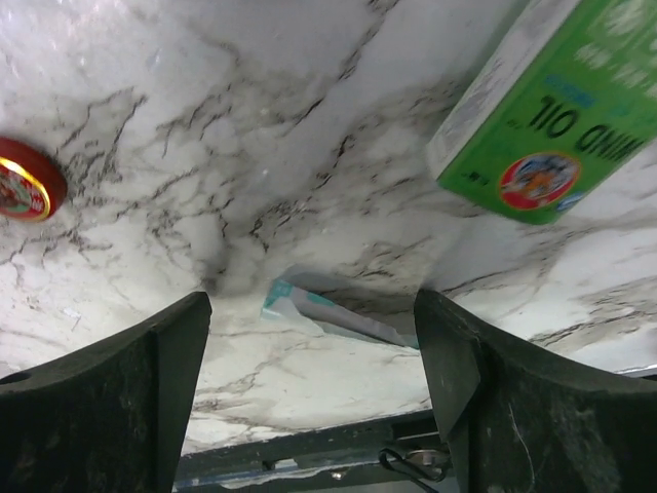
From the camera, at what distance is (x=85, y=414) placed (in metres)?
0.071

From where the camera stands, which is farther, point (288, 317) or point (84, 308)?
point (84, 308)

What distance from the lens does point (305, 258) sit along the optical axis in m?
0.136

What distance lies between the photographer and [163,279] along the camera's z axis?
15.0 centimetres

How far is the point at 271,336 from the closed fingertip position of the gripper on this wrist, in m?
0.038

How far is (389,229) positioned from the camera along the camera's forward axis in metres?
0.124

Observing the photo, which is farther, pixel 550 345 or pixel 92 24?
pixel 550 345

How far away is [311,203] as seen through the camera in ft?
0.386

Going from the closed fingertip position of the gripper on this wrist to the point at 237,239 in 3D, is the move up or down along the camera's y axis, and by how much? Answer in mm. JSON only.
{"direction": "up", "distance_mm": 21}

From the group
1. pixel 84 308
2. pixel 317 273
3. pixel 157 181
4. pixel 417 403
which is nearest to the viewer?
pixel 157 181

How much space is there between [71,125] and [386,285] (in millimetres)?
106

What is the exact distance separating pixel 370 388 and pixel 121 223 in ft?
0.472

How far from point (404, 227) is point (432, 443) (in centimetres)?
18.8

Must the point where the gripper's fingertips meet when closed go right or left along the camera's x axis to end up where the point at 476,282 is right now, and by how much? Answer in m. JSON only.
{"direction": "right", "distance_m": 0.058}

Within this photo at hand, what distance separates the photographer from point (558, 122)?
71 millimetres

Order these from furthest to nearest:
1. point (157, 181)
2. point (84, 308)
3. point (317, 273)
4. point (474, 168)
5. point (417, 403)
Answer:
point (417, 403)
point (84, 308)
point (317, 273)
point (157, 181)
point (474, 168)

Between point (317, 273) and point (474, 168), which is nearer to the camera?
point (474, 168)

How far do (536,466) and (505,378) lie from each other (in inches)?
0.60

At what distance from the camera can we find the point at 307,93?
93mm

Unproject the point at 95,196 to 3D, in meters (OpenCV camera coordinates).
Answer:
(-0.070, -0.016, 0.121)

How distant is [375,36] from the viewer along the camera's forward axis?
0.083 meters

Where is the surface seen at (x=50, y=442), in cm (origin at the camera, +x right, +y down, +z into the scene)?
(-4.4, 3.0, 6.2)

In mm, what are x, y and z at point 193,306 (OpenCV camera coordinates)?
(-44, 19, 130)

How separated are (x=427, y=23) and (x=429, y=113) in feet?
0.066

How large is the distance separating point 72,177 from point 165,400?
0.225ft

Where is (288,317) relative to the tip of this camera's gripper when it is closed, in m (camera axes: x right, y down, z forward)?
(-0.008, 0.007, -0.002)

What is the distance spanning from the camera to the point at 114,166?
0.112 m
